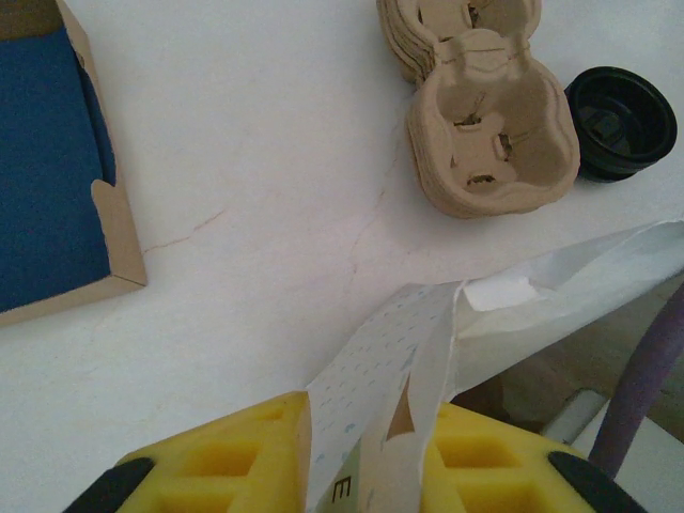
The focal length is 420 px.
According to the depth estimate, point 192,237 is 0.308 metres from the camera.
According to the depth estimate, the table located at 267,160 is 0.325 metres from the camera.
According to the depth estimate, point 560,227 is 0.350 metres from the camera.
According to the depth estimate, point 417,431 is 0.071 metres from the camera.
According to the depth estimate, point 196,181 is 0.315 metres from the camera.
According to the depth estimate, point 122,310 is 0.293 metres from the camera.
